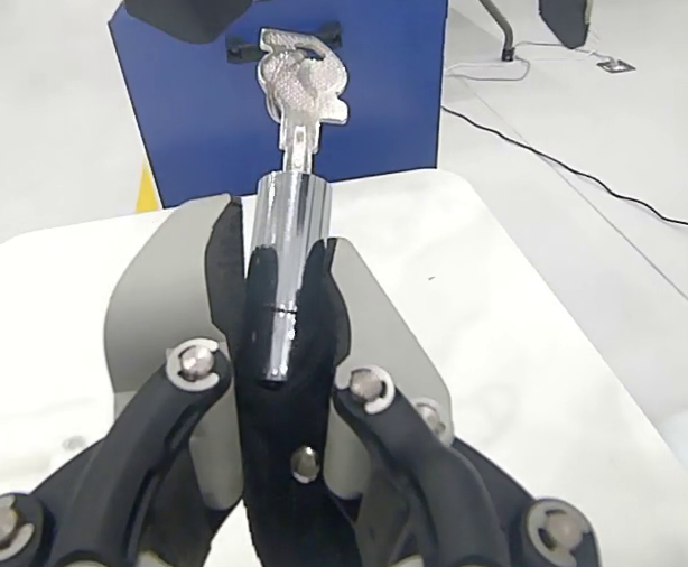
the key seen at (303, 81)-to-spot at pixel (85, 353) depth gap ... 34.1 cm
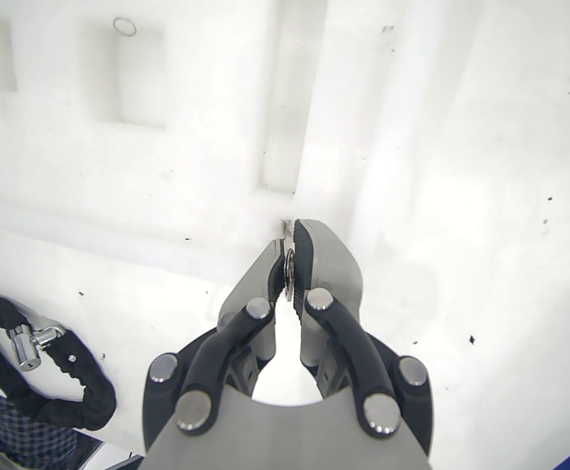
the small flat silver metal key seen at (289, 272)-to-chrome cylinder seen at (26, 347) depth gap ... 11.8 cm
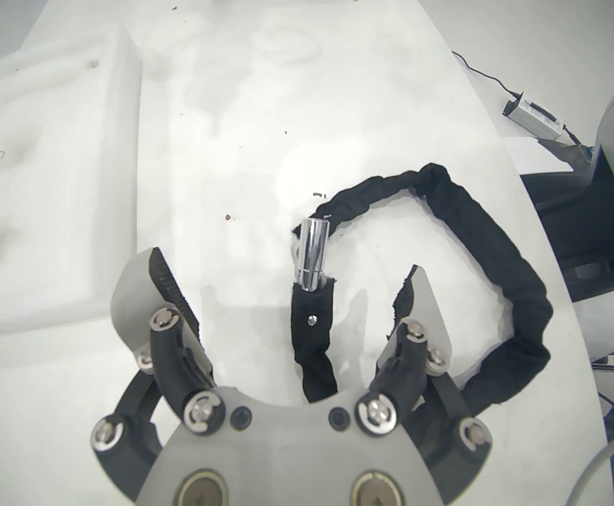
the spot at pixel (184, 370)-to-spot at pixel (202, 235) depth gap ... 12.5 cm
